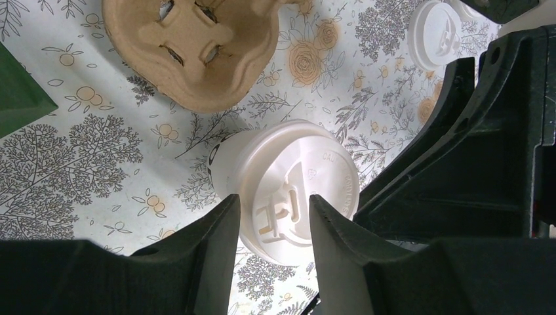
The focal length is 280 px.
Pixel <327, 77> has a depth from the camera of 308 mm.
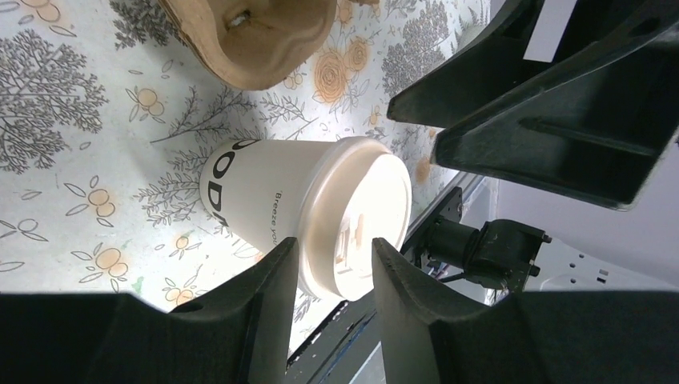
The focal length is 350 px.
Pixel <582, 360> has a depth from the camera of 30 mm.
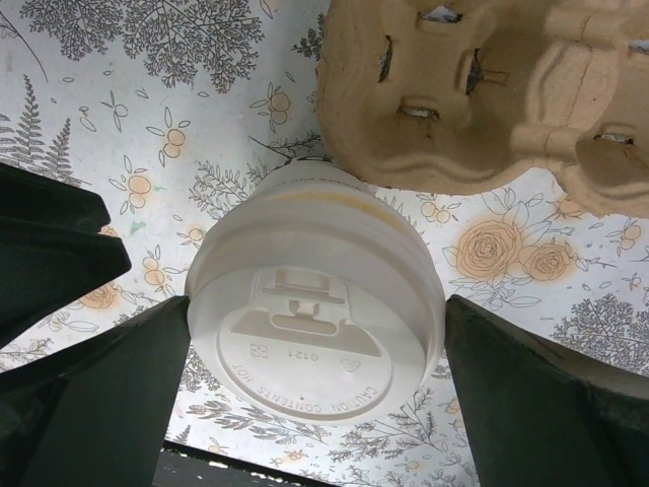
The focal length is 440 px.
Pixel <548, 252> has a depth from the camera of 277 mm.
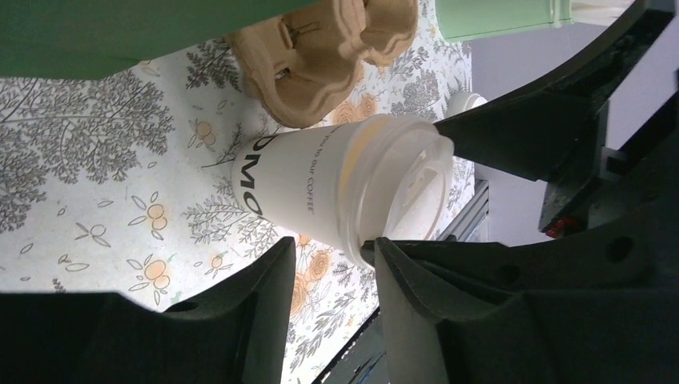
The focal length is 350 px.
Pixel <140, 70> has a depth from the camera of 194 mm.
